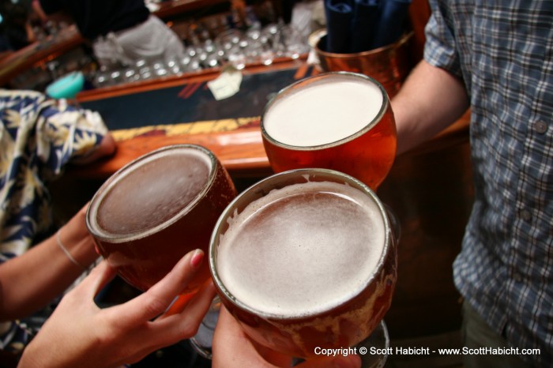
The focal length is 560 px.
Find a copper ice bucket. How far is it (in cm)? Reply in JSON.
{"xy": [372, 62], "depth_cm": 122.5}
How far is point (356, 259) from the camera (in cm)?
66.3
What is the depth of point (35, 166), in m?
1.384
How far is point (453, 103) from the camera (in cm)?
109.7
